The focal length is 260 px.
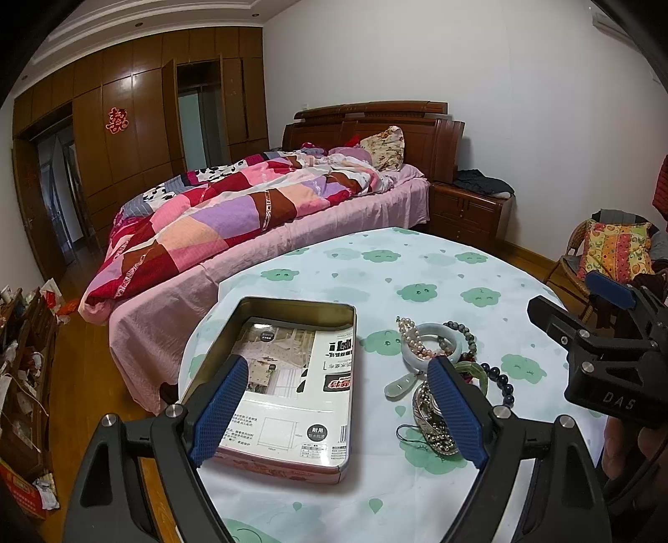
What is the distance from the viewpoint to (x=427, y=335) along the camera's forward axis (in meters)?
0.32

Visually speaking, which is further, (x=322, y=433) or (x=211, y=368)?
(x=211, y=368)

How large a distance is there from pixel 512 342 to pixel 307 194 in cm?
108.9

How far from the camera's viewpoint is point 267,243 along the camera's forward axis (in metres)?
0.96

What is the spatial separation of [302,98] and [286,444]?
3334mm

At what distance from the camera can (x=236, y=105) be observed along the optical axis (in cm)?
258.6

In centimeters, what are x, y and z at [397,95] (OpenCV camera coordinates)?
(52.6, -167.1, 173.0)

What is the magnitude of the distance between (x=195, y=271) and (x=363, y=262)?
2.025 ft

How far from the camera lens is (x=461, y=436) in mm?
72

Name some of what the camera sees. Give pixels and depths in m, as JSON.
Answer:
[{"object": "printed sheet", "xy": [292, 388], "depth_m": 0.261}]

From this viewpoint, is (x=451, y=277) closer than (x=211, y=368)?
No

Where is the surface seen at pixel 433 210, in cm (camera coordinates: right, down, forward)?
(68.0, -54.6, 165.9)

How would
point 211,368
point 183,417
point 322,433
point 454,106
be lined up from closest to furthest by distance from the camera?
point 183,417 → point 322,433 → point 211,368 → point 454,106

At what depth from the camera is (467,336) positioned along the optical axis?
12.02 inches

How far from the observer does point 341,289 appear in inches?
16.29

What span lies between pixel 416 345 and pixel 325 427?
0.14 m

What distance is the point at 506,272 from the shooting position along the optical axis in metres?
0.41

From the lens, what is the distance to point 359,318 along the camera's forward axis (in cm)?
36.1
